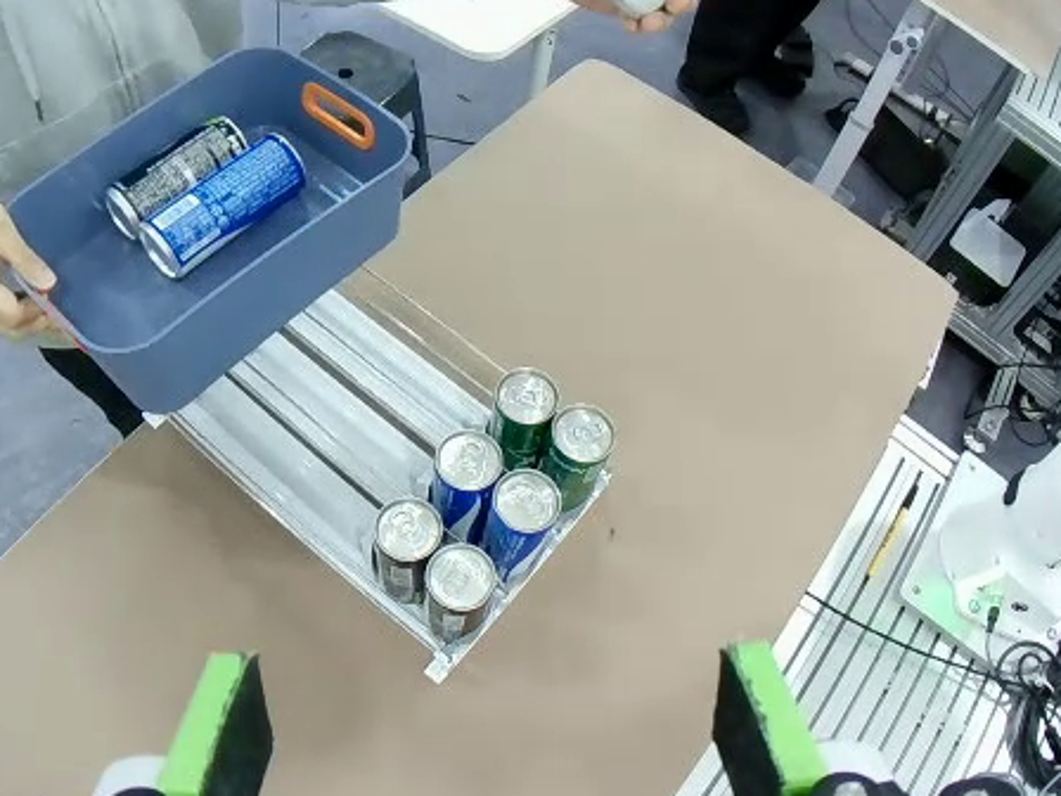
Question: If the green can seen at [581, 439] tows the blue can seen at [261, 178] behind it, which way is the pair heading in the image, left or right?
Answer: right

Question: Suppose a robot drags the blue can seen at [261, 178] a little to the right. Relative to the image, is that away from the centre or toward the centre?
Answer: toward the centre

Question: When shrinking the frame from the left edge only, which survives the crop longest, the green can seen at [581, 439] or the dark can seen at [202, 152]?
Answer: the green can

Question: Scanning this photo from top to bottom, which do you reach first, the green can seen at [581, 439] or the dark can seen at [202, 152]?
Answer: the dark can

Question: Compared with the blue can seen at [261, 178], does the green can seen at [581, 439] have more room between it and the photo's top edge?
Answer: yes

